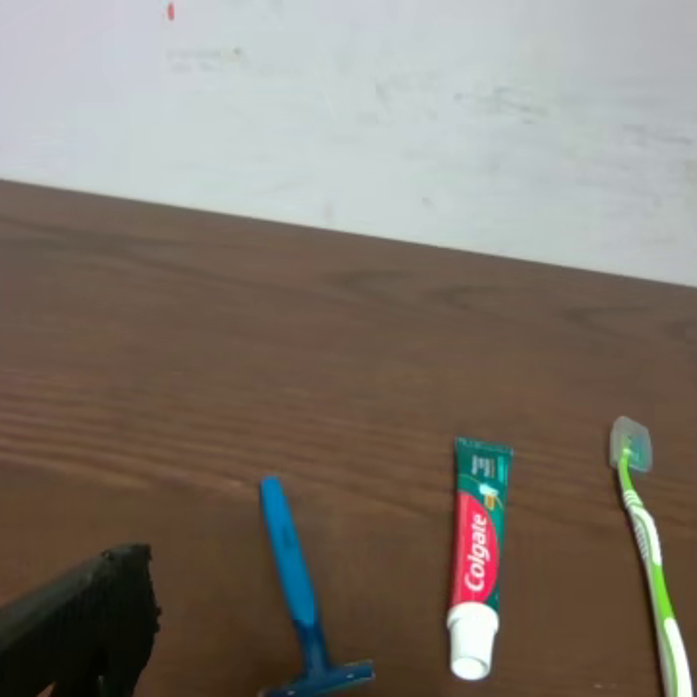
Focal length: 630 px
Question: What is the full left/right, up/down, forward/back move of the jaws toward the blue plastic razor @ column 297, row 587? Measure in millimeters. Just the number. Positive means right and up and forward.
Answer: -61, -133, +122

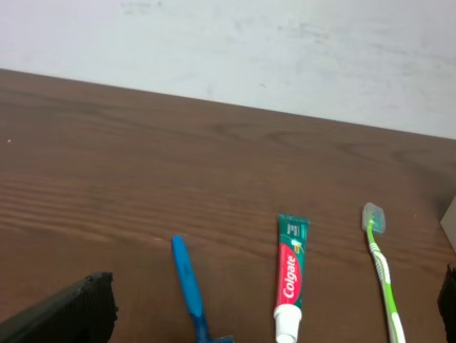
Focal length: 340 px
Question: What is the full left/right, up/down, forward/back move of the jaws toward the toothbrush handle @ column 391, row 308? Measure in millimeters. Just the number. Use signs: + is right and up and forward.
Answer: +101, -161, +134

